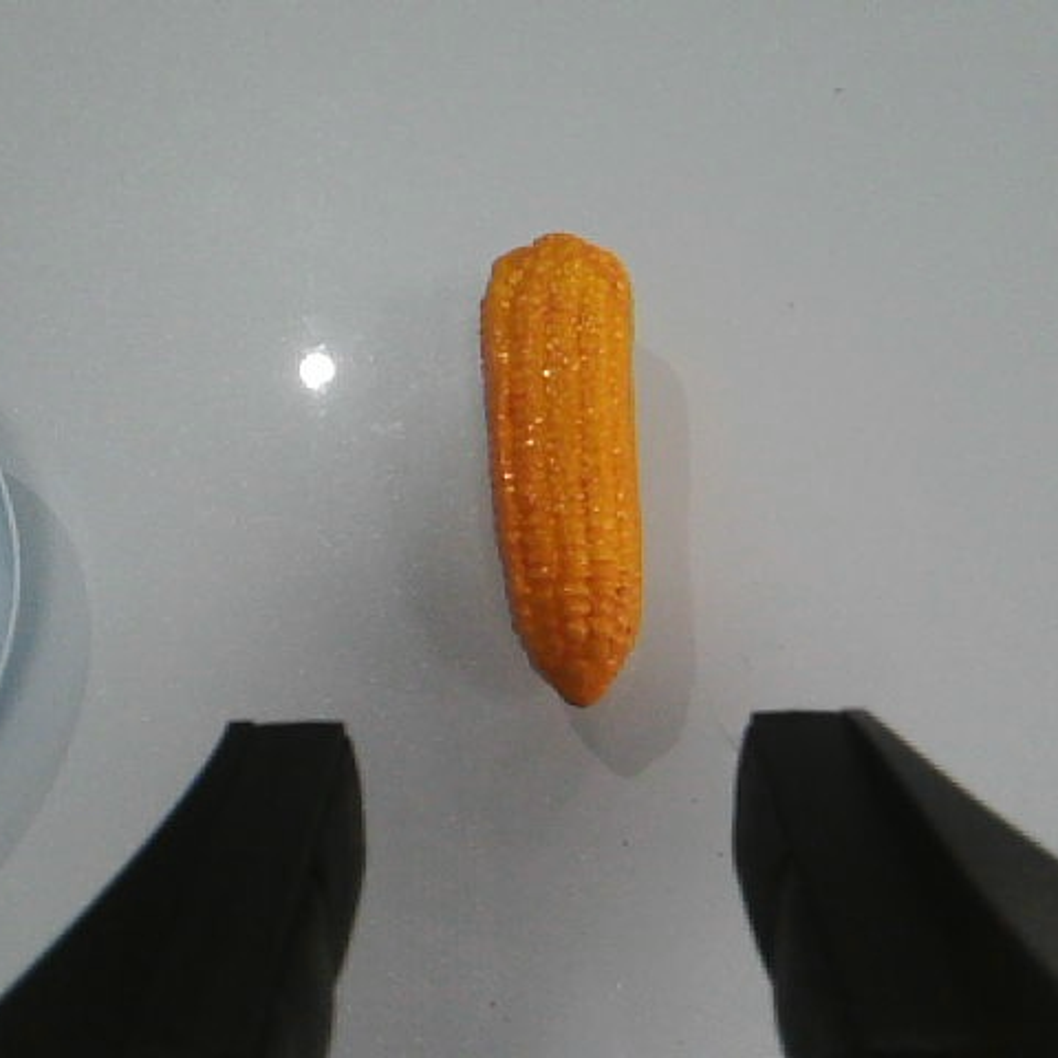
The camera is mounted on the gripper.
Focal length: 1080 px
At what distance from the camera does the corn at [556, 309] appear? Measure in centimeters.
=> About 30.7 cm from the camera.
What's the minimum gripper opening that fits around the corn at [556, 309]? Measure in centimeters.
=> Approximately 4.0 cm.
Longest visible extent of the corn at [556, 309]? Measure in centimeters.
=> Looks like 13.5 cm.
